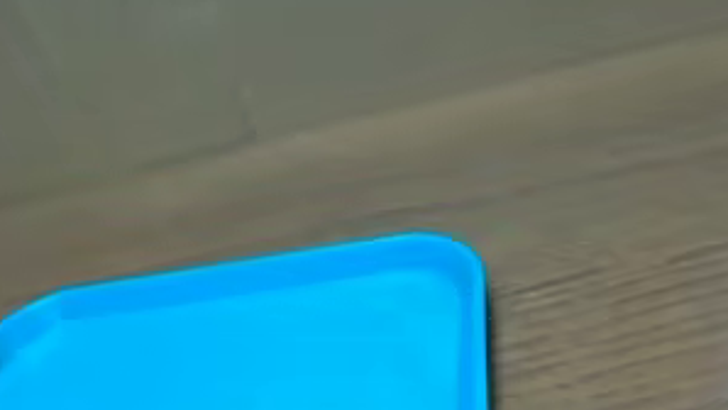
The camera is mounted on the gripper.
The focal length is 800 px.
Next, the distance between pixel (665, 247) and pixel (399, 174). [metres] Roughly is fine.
Around 0.19 m.
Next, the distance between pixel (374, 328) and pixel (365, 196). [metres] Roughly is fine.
Around 0.14 m.
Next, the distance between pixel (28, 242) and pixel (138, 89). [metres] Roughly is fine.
Around 0.15 m.
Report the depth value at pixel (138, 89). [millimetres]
It's about 639 mm away.
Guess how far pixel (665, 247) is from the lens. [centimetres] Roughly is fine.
Looks like 39 cm.
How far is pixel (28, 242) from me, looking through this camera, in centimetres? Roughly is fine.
Maybe 61 cm.
